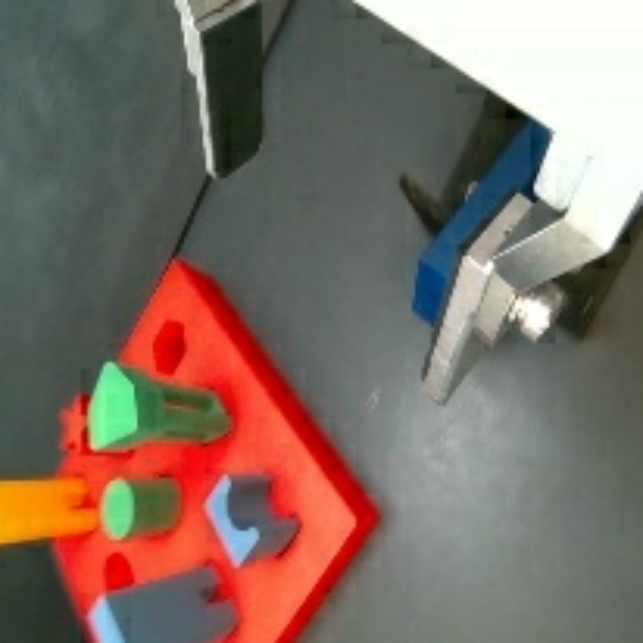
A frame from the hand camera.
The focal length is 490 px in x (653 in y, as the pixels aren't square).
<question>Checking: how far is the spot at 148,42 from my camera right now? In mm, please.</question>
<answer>432 millimeters.</answer>
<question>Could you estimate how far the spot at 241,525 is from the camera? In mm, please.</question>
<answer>302 millimeters.</answer>
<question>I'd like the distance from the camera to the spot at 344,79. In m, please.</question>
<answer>0.426 meters.</answer>
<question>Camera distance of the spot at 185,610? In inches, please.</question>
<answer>12.2 inches.</answer>
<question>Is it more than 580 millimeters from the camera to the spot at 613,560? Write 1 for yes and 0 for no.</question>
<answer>0</answer>
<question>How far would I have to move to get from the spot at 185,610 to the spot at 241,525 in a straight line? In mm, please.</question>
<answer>60 millimeters.</answer>
